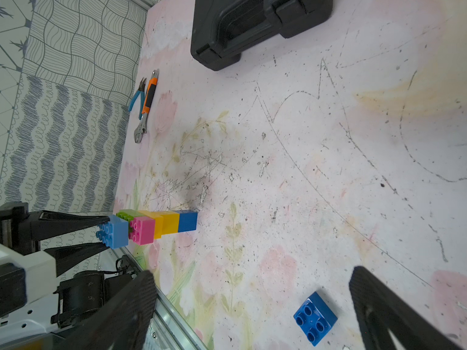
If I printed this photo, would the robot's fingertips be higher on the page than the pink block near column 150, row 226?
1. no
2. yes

1

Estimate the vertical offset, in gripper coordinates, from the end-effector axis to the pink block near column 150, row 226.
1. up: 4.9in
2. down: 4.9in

2

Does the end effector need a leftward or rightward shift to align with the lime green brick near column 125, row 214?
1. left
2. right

1

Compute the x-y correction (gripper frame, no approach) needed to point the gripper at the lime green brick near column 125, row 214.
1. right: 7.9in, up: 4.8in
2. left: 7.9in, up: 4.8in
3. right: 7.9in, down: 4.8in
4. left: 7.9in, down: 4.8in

4

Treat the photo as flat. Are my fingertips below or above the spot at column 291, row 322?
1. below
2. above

2

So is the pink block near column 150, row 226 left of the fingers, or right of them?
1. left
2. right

1

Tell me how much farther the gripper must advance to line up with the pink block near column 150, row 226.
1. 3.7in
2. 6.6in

2

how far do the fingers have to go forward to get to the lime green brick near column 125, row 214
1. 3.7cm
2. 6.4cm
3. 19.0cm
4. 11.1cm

3

